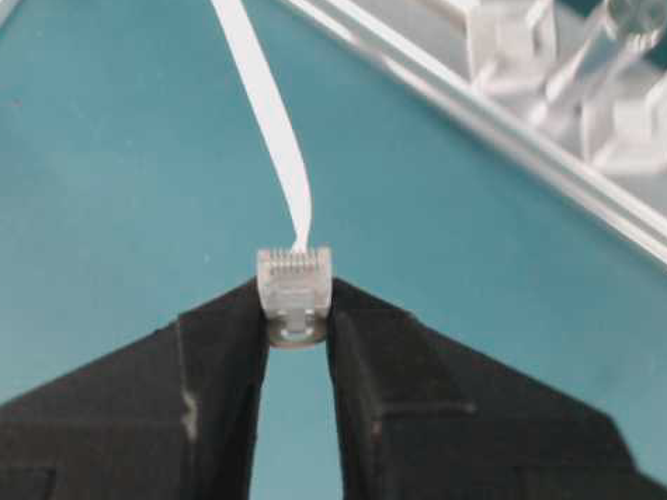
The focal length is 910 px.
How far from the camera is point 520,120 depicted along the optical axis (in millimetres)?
219

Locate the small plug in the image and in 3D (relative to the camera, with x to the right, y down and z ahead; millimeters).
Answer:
(294,278), at (-6, 5, 148)

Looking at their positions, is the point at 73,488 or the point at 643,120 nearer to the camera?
the point at 73,488

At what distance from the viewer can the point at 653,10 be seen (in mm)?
172

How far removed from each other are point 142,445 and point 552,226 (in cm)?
18.8

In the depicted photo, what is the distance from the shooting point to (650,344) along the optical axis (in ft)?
0.807

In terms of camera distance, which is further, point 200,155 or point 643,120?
point 200,155

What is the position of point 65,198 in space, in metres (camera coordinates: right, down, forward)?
(-0.074, -0.014, 0.251)

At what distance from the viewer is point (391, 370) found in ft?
0.327

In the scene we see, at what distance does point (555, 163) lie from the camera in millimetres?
226

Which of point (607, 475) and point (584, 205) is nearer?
point (607, 475)

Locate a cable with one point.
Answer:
(249, 66)

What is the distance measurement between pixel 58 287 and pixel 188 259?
0.037 meters

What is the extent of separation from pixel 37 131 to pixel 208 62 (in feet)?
0.168

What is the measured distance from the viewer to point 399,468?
78 millimetres

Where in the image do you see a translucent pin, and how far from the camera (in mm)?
(601, 40), 183 mm

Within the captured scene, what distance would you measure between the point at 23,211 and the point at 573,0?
161 mm

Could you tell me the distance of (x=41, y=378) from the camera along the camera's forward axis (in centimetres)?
24.7

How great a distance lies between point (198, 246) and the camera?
0.819ft

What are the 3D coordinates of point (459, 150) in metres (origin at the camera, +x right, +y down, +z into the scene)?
(0.034, -0.027, 0.251)
